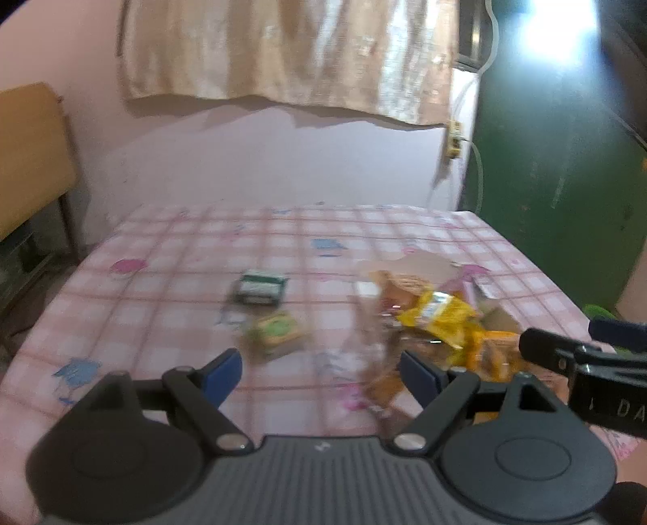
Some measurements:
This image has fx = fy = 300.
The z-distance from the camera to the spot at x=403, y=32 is 0.777 metres.
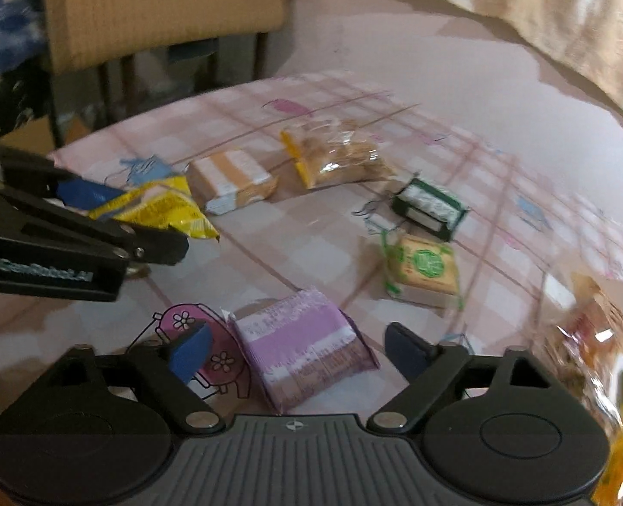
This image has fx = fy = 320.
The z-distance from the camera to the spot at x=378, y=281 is 0.189 metres.
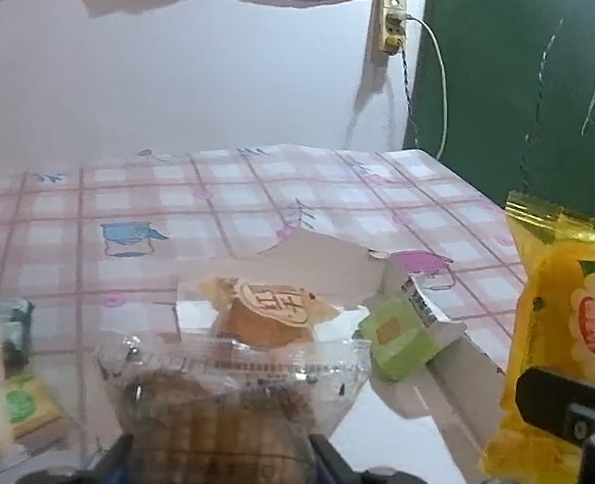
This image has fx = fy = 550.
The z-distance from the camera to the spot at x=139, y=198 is 0.526 metres.
